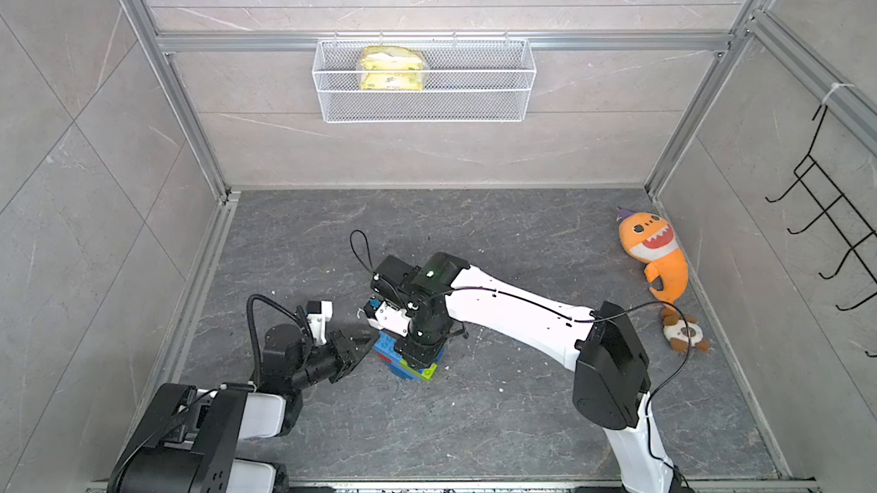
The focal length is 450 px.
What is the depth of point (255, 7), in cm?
89.5
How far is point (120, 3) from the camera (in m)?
0.854
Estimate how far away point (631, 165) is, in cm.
122.3
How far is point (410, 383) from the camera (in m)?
0.893
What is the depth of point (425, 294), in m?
0.610
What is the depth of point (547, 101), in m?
1.056
